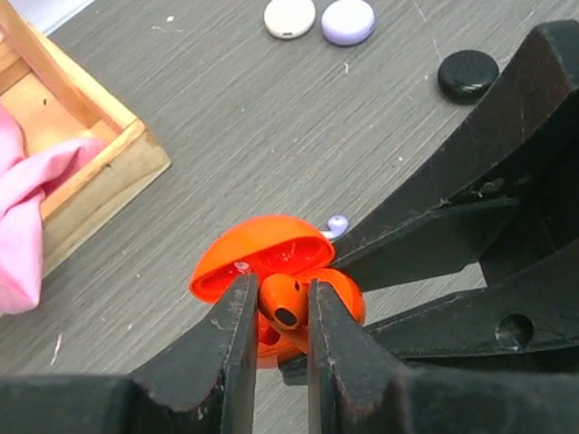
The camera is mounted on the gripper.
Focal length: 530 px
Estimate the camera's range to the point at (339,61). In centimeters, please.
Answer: Close to 49 cm.
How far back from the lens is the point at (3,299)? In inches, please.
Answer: Depth: 13 in.
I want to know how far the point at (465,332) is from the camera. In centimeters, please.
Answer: It's 13 cm away.
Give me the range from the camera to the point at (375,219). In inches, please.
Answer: It's 6 in away.
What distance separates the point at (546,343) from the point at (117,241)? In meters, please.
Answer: Looks like 0.38 m.
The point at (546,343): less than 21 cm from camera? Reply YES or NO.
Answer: YES
